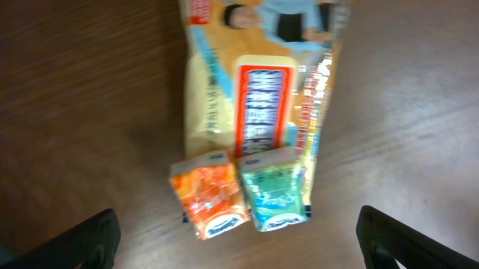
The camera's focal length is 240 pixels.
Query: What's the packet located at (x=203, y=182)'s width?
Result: 5.0 centimetres, roughly.
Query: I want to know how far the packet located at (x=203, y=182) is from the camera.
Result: Its depth is about 20.1 centimetres.
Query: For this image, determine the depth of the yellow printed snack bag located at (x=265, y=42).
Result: Maybe 17.9 centimetres.
